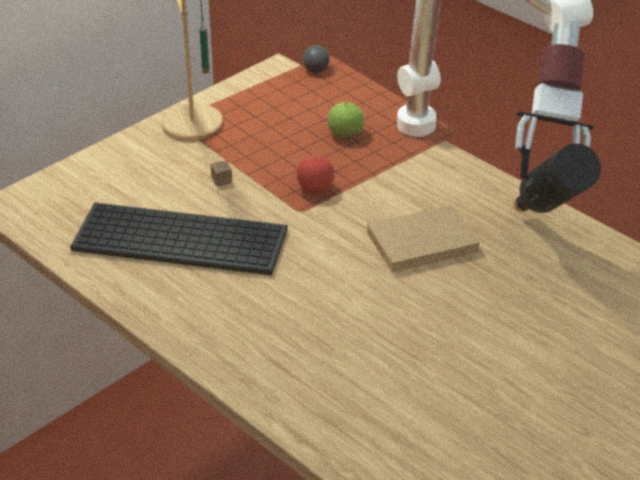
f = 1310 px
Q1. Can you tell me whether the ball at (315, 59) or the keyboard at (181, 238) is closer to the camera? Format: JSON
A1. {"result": "keyboard"}

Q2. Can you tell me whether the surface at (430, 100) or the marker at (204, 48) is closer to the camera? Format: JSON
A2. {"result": "marker at (204, 48)"}

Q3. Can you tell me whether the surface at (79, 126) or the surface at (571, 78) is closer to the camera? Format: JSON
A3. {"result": "surface at (571, 78)"}

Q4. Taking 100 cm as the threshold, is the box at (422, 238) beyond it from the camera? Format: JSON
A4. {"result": true}

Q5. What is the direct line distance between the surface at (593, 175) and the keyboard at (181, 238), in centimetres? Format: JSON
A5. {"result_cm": 71}

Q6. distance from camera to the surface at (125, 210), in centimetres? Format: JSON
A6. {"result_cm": 235}

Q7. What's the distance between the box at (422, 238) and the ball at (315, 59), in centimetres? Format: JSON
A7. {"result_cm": 60}

